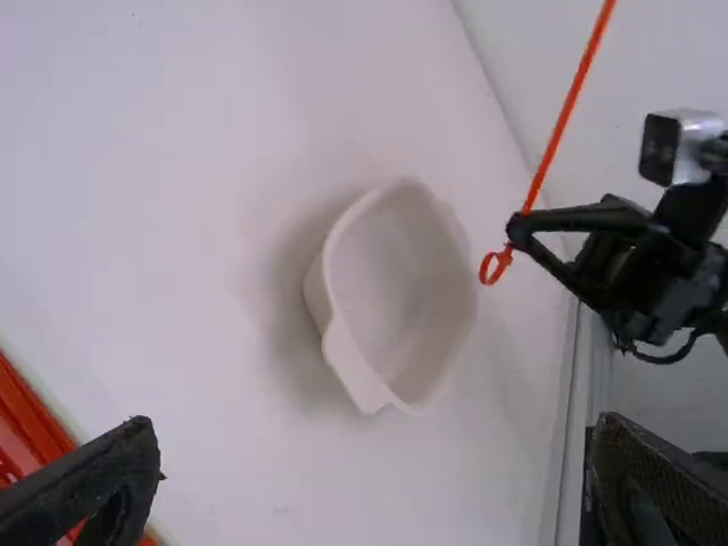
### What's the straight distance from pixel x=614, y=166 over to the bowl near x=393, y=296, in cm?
68.5 cm

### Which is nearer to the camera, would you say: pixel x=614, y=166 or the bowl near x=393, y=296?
the bowl near x=393, y=296

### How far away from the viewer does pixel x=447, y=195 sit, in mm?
530 mm

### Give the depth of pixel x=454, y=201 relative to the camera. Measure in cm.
54.0 cm

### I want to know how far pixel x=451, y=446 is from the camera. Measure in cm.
38.1 cm

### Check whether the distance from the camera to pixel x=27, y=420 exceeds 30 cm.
nope

